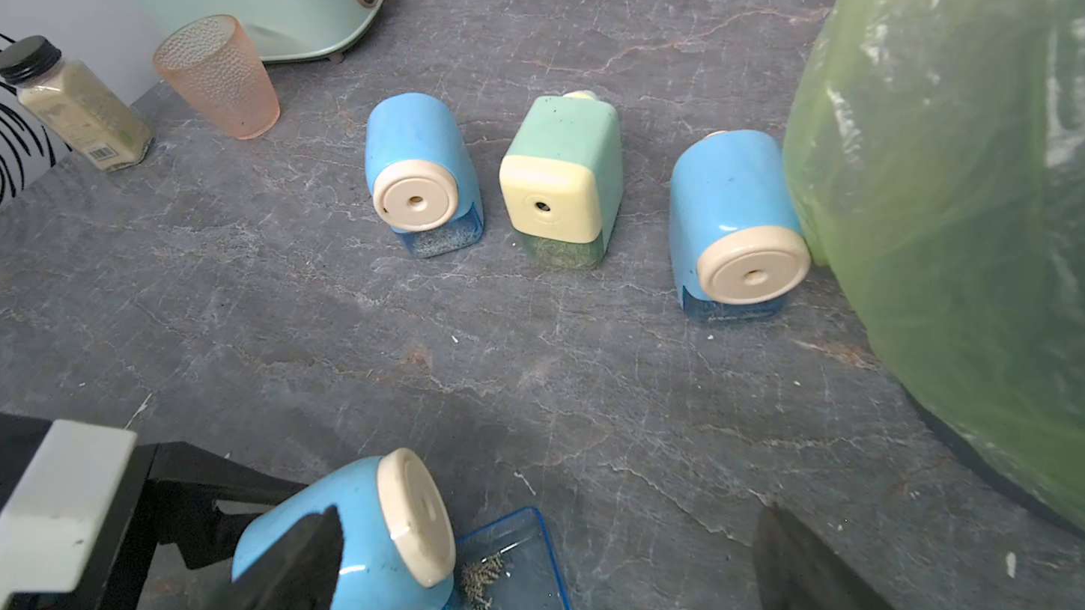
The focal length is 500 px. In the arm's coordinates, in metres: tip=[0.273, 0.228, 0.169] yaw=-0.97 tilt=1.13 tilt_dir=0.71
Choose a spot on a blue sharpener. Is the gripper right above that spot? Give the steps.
Blue sharpener: at (359, 571)
Where the gripper would land: (628, 608)
Gap right in the image ~ -0.084 m
Gap up in the image ~ 0.004 m
Image right, in the arm's axes = (cos(yaw), sin(yaw)) = (cos(-0.97), sin(-0.97)) = (0.565, -0.825)
Image up, in the arm's axes = (-sin(yaw), cos(yaw)) = (0.825, 0.565)
Move = gap right * image right + gap up * image up = -0.084 * (0.565, -0.825) + 0.004 * (0.825, 0.565) = (-0.044, 0.072) m
New position = tip + move = (0.273, 0.228) + (-0.044, 0.072) = (0.229, 0.300) m
Distance to move = sqrt((-0.044)**2 + 0.072**2) = 0.084 m
Lined up (within 0.02 m)? 0.084 >= 0.02, so no
